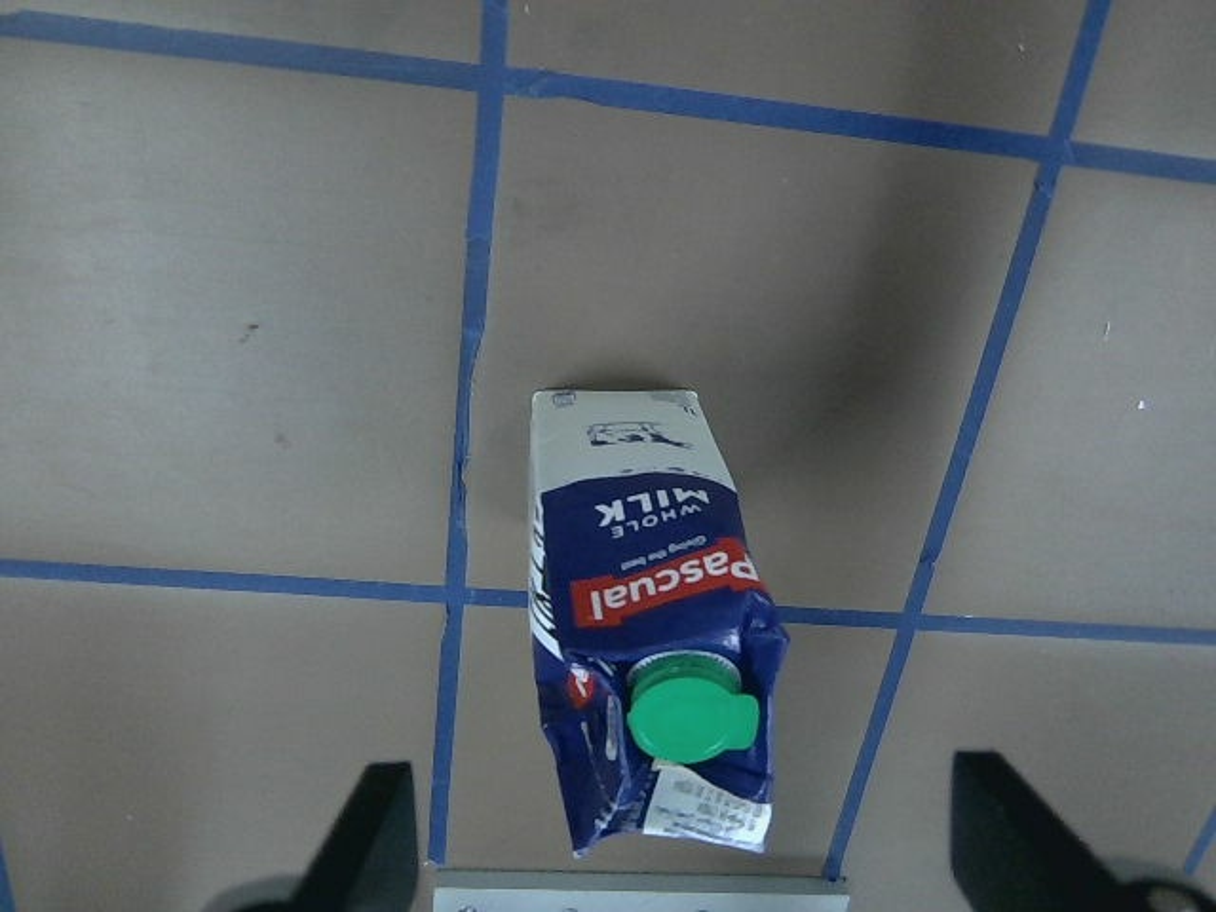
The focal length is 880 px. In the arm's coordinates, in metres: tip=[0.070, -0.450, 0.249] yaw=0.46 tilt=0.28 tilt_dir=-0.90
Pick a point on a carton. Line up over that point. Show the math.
Carton: pixel (650, 608)
Going straight down, the gripper lands at: (620, 468)
Offset right in the image ≈ 0.004 m
Offset up in the image ≈ -0.017 m
Image right, in the arm's axes = (cos(yaw), sin(yaw)) = (cos(0.46), sin(0.46)) = (0.896, 0.444)
Image up, in the arm's axes = (-sin(yaw), cos(yaw)) = (-0.444, 0.896)
Move = offset right × image right + offset up × image up = 0.004 × (0.896, 0.444) + (-0.017) × (-0.444, 0.896) = (0.011, -0.013) m
New position = tip + move = (0.070, -0.450) + (0.011, -0.013) = (0.081, -0.463) m
Distance to move = √(0.011² + (-0.013)²) = 0.017 m
Lined up to begin with (within 0.02 m)? 0.017 < 0.02, so yes
